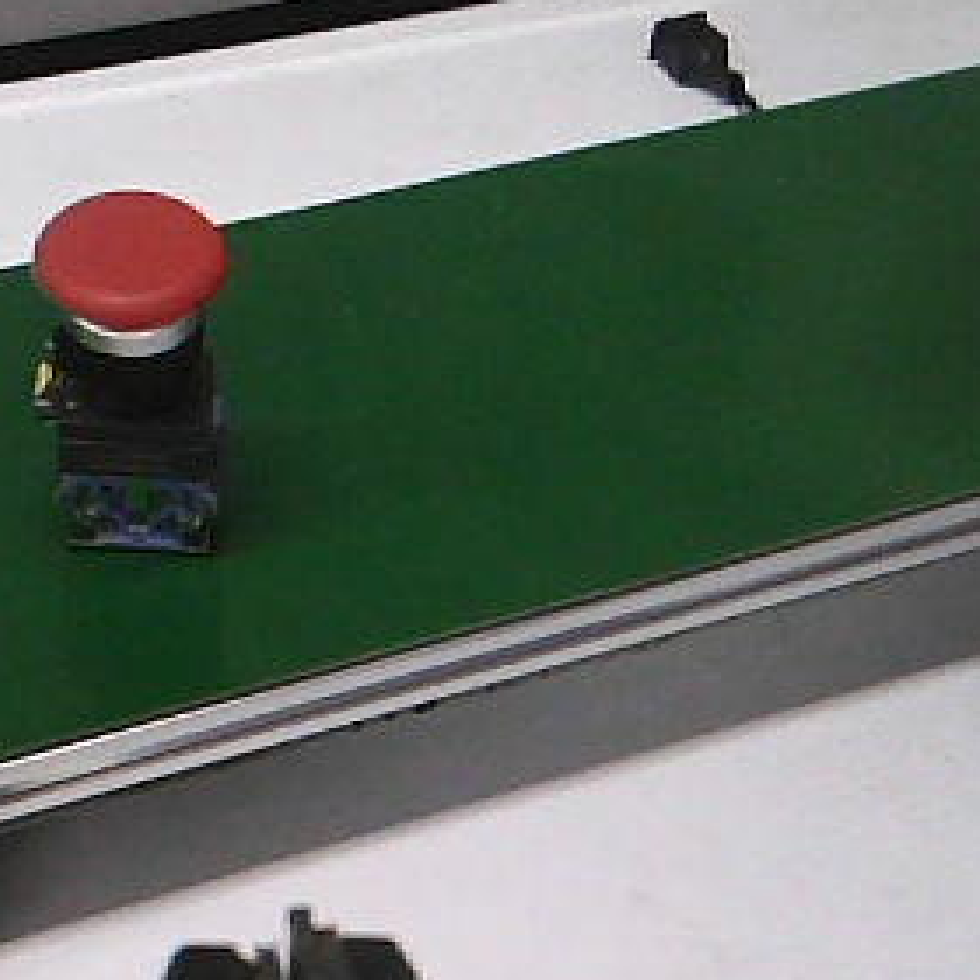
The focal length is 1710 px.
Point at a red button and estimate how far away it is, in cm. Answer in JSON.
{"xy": [127, 257], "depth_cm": 33.1}
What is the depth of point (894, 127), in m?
0.487
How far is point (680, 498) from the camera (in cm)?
39.8
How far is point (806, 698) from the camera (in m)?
0.447
